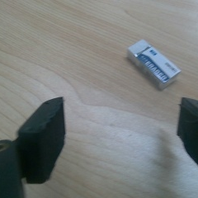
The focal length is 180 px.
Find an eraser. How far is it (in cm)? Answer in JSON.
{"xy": [153, 63], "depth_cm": 13.7}
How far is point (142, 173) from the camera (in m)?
0.112
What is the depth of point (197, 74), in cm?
14.3
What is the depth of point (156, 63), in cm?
13.7
